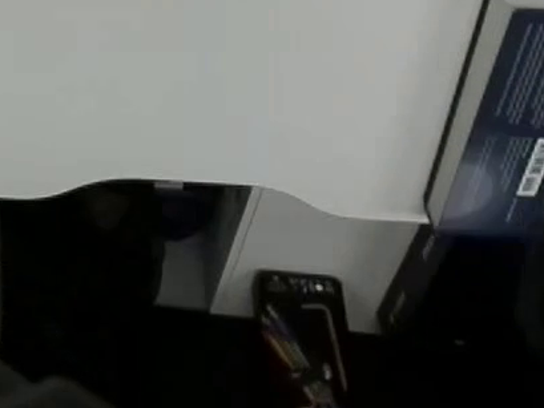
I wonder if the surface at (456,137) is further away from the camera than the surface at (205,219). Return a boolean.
False
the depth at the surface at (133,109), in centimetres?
About 74.6 centimetres.
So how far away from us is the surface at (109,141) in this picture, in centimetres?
About 76.5 centimetres.
